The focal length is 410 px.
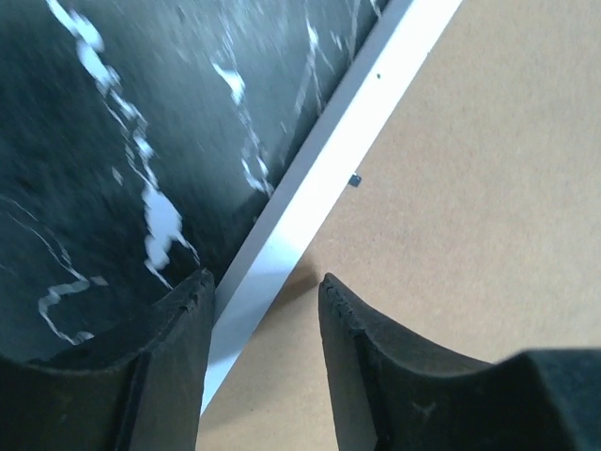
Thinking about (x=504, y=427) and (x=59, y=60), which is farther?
(x=59, y=60)

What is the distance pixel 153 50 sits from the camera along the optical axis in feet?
0.381

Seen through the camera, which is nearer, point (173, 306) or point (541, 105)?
point (173, 306)

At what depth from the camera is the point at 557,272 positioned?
0.741 feet

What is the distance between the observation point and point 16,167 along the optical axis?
0.111 m

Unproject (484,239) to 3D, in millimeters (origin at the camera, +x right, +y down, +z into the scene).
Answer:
(85, 6, 193)

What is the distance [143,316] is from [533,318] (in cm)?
21.8

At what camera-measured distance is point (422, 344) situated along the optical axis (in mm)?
83

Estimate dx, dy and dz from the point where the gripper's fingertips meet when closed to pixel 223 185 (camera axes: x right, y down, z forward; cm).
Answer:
(-1.4, -3.3, -1.0)

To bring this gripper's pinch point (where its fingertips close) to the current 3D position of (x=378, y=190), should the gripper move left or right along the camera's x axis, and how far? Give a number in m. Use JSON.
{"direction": "right", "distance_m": 0.043}

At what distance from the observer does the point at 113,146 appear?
0.392 ft

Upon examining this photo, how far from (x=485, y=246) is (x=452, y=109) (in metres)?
0.069

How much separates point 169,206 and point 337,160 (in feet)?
0.194

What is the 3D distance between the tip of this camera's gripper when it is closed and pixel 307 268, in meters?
0.019

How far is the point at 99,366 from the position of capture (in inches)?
2.42

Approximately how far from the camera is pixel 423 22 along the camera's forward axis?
0.453 feet

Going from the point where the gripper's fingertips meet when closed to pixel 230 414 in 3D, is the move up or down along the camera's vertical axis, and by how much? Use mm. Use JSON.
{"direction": "down", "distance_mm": 61}

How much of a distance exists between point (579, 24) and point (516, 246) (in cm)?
9.8

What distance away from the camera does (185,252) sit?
141 mm

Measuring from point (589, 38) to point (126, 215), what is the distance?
20.1 cm

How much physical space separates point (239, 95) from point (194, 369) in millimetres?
84

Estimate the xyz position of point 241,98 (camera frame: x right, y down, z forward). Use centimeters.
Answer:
(-1.9, -4.1, 13.1)

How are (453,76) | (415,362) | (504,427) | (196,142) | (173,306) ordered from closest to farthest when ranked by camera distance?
(504,427) < (415,362) < (173,306) < (196,142) < (453,76)

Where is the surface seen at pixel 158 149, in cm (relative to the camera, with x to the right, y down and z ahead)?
(-4.5, -2.4, 12.6)

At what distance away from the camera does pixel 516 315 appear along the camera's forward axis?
224 mm

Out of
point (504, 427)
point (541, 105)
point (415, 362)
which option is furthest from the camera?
point (541, 105)

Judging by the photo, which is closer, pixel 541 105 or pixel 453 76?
pixel 453 76
